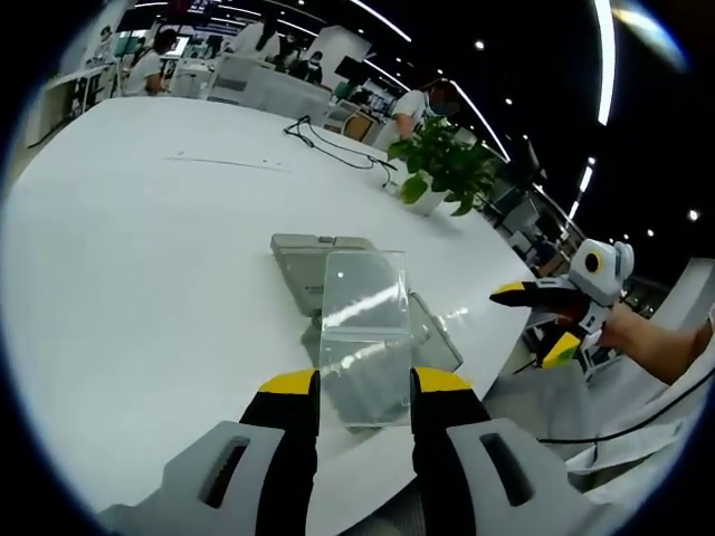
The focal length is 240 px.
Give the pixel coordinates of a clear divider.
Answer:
(363, 318)

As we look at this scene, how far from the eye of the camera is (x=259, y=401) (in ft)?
0.240

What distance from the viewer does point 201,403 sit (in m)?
0.127

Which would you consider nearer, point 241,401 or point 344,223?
point 241,401

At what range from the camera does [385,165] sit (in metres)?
0.978

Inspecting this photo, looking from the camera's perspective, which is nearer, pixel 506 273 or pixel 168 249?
pixel 168 249

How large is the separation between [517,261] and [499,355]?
1.167 metres

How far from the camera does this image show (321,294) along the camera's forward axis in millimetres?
244

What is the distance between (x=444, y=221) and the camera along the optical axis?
84.1cm

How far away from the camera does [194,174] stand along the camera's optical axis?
301 millimetres

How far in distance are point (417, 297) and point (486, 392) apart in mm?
206

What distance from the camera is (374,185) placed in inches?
27.40

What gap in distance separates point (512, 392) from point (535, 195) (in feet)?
19.782

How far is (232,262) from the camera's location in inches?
9.44

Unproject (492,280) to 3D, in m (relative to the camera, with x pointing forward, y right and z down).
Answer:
(0.685, 0.422, 0.047)

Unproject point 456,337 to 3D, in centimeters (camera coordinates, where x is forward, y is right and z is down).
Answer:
(36.3, 15.8, 12.1)

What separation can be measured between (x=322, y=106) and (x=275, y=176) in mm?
826

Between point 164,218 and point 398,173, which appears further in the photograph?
point 398,173
